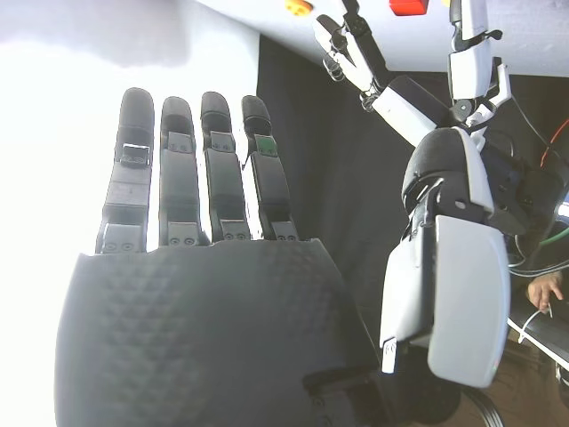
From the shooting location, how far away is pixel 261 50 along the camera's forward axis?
0.581m

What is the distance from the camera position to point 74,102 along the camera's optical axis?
380mm

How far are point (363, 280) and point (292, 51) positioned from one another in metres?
0.725

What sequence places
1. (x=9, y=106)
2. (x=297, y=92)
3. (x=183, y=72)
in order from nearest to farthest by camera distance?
(x=9, y=106), (x=183, y=72), (x=297, y=92)

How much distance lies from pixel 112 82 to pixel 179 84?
111mm

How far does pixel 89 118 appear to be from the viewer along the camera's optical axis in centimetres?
40.0

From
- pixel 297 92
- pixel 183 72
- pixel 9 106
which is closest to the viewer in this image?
pixel 9 106

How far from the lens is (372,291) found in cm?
98.0

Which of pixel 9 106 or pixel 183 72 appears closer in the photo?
pixel 9 106

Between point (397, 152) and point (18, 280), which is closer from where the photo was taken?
point (18, 280)

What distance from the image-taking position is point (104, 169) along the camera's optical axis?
0.437m

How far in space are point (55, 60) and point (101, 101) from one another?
0.071 m

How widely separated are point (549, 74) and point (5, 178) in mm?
900

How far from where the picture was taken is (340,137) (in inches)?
33.83

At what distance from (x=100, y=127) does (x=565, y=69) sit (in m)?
0.786

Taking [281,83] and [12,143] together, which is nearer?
[12,143]

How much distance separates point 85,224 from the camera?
43.7 cm

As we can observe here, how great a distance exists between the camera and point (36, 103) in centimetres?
34.8

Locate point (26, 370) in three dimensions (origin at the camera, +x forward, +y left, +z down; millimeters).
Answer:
(422, 414, 225)

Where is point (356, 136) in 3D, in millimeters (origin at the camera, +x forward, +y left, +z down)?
(846, -212, -277)

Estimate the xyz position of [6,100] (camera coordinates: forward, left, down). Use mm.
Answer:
(325, 344, -158)

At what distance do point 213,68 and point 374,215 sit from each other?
633 millimetres

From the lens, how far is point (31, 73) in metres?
0.335
